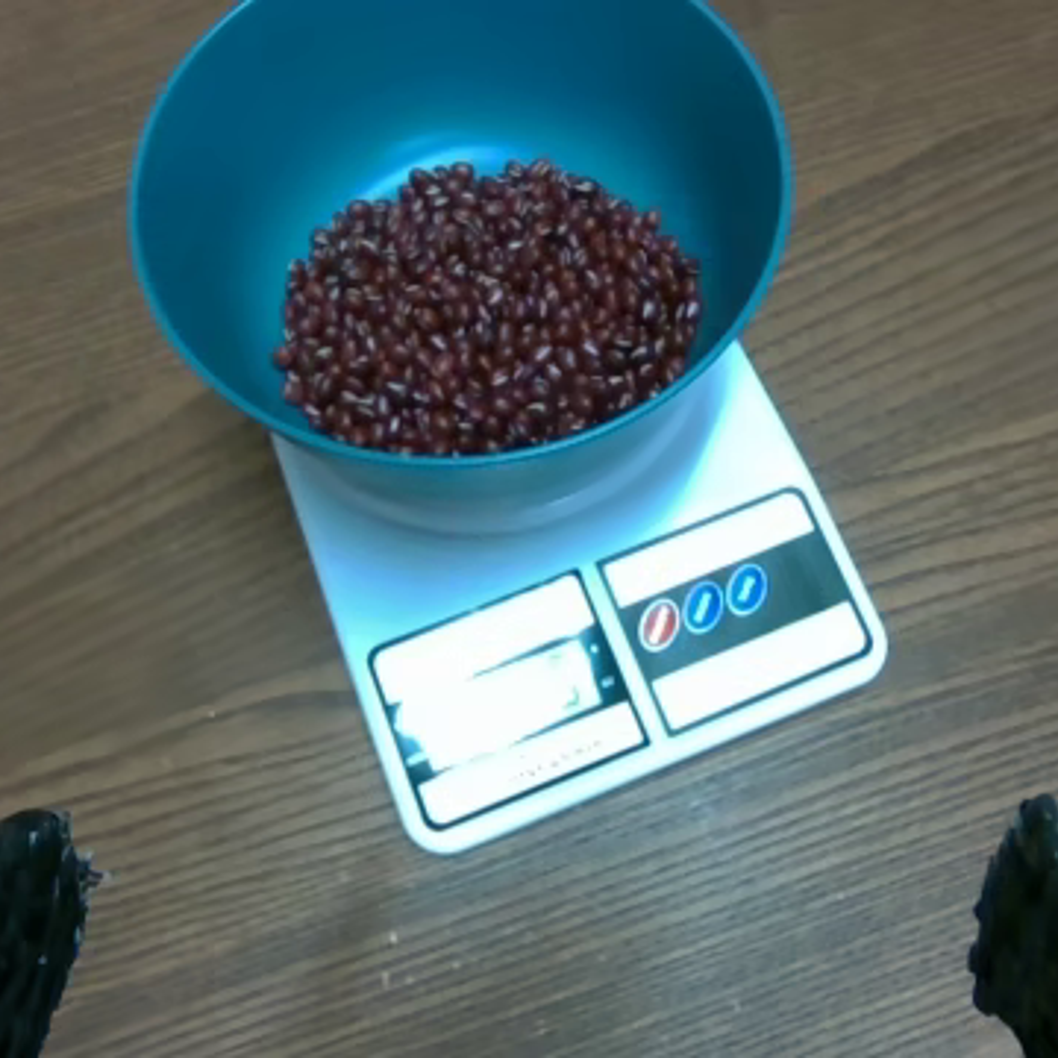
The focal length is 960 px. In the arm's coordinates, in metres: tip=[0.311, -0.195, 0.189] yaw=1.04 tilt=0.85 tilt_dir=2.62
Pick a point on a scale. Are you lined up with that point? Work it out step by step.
Scale: at (783, 504)
Spot straight below the gripper: (551, 904)
Offset right in the picture ≈ 0.071 m
Offset up in the picture ≈ 0.115 m
Picture right, in the arm's axes = (cos(yaw), sin(yaw)) = (cos(1.04), sin(1.04)) = (0.506, 0.862)
Picture up, in the arm's axes = (-sin(yaw), cos(yaw)) = (-0.862, 0.506)
Move = offset right × picture right + offset up × picture up = 0.071 × (0.506, 0.862) + 0.115 × (-0.862, 0.506) = (-0.063, 0.119) m
Target = tip + move = (0.311, -0.195) + (-0.063, 0.119) = (0.248, -0.076) m
Distance to move = √((-0.063)² + 0.119²) = 0.135 m
Lined up (within 0.02 m)? 0.135 ≥ 0.02, so no
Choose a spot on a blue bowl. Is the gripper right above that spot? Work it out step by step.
Blue bowl: at (456, 86)
Spot straight below the gripper: (551, 904)
Offset right in the picture ≈ -0.031 m
Offset up in the picture ≈ 0.241 m
Picture right, in the arm's axes = (cos(yaw), sin(yaw)) = (cos(1.04), sin(1.04)) = (0.506, 0.862)
Picture up, in the arm's axes = (-sin(yaw), cos(yaw)) = (-0.862, 0.506)
Move = offset right × picture right + offset up × picture up = -0.031 × (0.506, 0.862) + 0.241 × (-0.862, 0.506) = (-0.223, 0.095) m
Target = tip + move = (0.311, -0.195) + (-0.223, 0.095) = (0.088, -0.100) m
Distance to move = √((-0.223)² + 0.095²) = 0.242 m
Lined up (within 0.02 m)? 0.242 ≥ 0.02, so no
